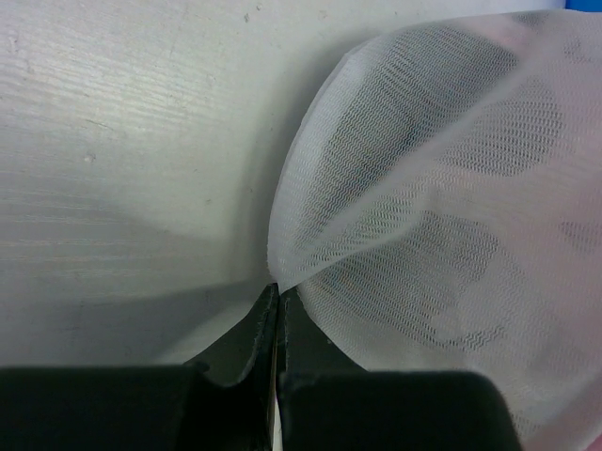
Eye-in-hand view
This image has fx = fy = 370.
- Of the point at (74, 109) and the point at (387, 28), which sits deeper in the scene?
1. the point at (387, 28)
2. the point at (74, 109)
- 1
- From this vantage point, how far off is the point at (253, 156)?
1. 143 millimetres
2. 217 millimetres
- 1
- Depth of the point at (435, 58) from the viewer?
1. 213 millimetres
2. 134 millimetres
- 2
- Is the point at (162, 258) out past 60 millimetres from the camera?
1. No
2. Yes
- 2
- Give me the range from the camera to the point at (149, 116).
1. 56 millimetres
2. 228 millimetres
3. 28 millimetres
4. 113 millimetres
- 4
- please estimate depth for the point at (113, 277)
1. 55 millimetres
2. 115 millimetres
- 2
- If you measured straight from the point at (253, 156) to the point at (162, 258) with a ruler, what would you get?
1. 105 millimetres
2. 36 millimetres
3. 51 millimetres
4. 73 millimetres
- 3
